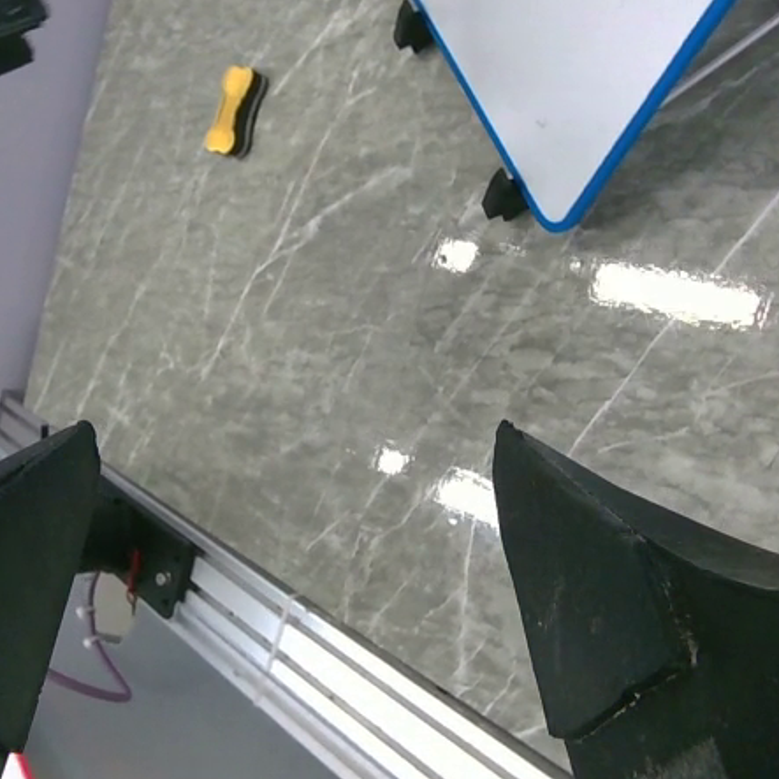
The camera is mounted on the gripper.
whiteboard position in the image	(584, 48)
